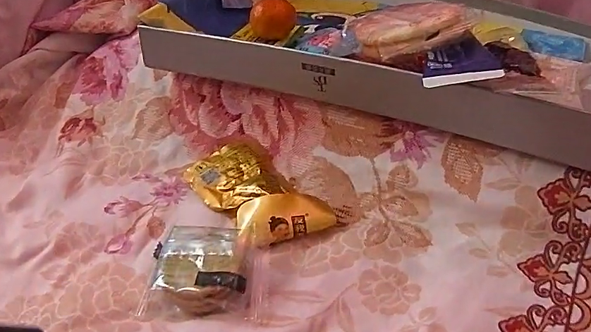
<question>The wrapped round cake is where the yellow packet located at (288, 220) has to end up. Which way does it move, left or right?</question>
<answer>Right.</answer>
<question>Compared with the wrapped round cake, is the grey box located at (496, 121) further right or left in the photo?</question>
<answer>Right.</answer>
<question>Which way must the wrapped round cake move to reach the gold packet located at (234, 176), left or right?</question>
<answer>Left.</answer>
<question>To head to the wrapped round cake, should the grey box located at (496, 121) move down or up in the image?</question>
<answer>Up.</answer>
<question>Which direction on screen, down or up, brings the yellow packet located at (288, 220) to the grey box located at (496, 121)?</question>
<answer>Up.</answer>
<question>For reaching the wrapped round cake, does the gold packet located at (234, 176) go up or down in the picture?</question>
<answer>Up.</answer>
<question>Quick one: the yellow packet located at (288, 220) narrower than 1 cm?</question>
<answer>No.</answer>
